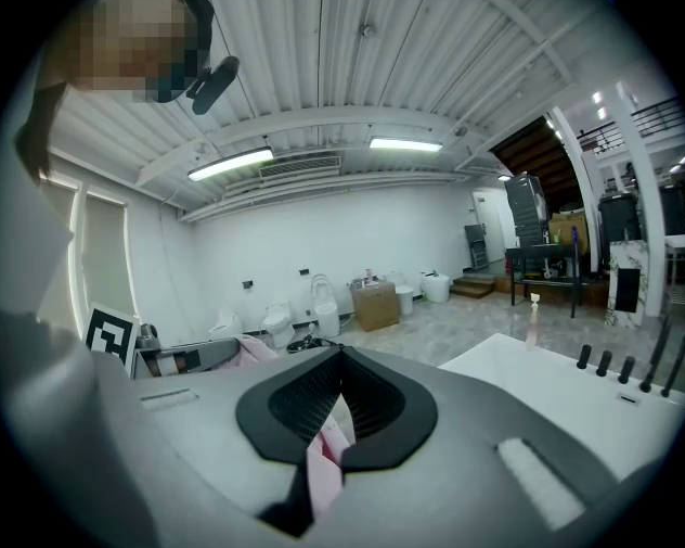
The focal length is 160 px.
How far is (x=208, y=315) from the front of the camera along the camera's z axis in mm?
2752

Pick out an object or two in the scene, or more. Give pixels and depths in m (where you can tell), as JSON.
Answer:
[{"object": "pale pink scrap", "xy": [323, 456]}, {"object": "cloth", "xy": [254, 346], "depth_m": 0.201}, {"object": "tub", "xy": [560, 392]}]

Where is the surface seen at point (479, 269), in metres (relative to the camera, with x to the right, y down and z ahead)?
(3.287, -0.074, 3.244)

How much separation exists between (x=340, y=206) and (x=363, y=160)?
3.198 feet

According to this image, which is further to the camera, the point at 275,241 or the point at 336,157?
the point at 275,241

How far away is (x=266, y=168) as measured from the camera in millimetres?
2004

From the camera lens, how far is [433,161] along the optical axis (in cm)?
271.9

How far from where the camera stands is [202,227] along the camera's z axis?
8.740ft

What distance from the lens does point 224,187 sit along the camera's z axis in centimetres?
239.4

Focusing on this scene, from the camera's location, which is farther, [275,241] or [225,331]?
[275,241]

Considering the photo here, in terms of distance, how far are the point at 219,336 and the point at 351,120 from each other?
3.54 meters

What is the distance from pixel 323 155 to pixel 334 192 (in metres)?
0.83

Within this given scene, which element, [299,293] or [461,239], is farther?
[461,239]

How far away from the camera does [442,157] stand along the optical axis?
2.59 m

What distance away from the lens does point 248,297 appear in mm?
2862

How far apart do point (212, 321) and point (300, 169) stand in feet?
10.79

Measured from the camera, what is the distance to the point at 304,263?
296.7 cm

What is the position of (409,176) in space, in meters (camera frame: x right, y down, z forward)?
(1.285, -1.874, 2.725)
